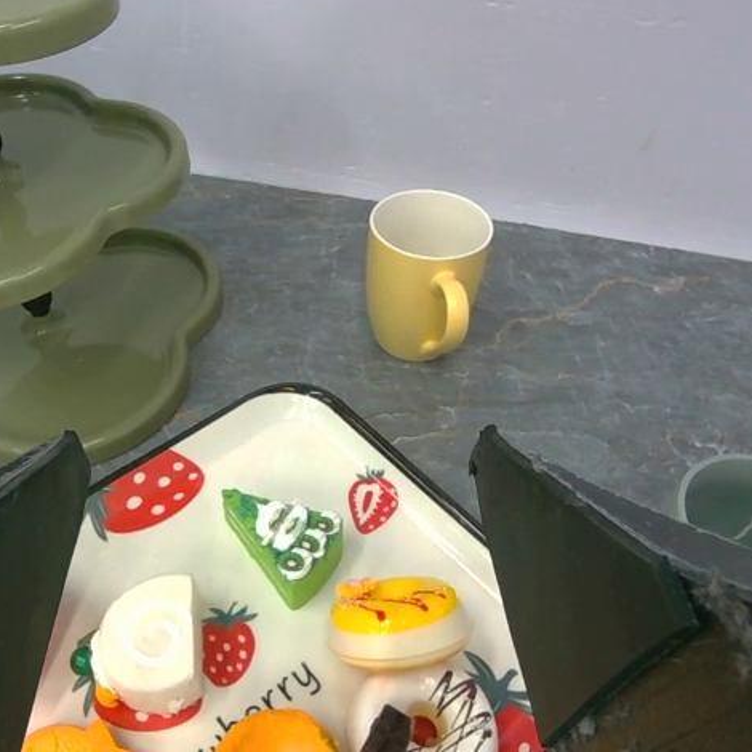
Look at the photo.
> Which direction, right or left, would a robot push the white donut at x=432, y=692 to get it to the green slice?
left
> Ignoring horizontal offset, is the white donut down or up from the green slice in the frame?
down
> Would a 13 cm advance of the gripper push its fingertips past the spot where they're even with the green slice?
yes
